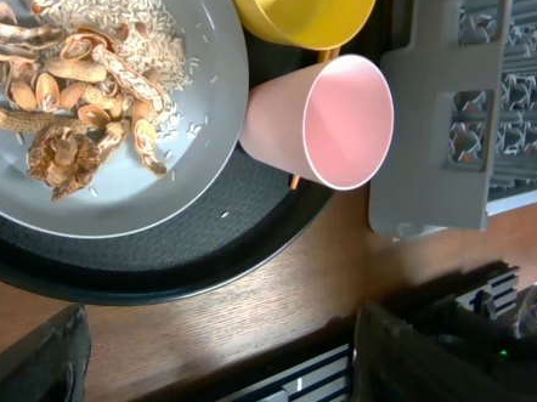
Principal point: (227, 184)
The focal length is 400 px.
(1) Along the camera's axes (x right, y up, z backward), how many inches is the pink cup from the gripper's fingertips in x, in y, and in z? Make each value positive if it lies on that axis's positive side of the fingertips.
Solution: [2.7, 3.0, -7.6]
